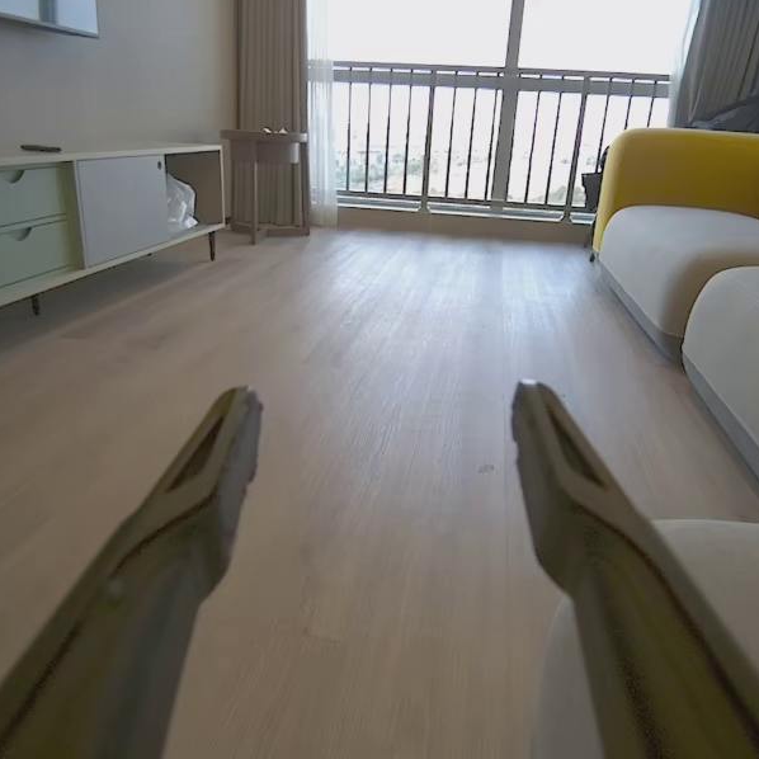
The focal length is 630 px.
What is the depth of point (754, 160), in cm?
240.8
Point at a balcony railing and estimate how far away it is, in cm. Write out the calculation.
Location: (462, 135)
Opposite edges: (496, 210), (501, 68)
Size in pixels = sqrt((501 - 496)**2 + (210 - 68)**2) = 142 px
Actual size ~ 80.7 cm
Depth = focal length * actual size / size in pixels = 630 * 80.7 / 142 = 358.0 cm
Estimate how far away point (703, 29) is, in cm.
310.5
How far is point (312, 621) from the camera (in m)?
0.826
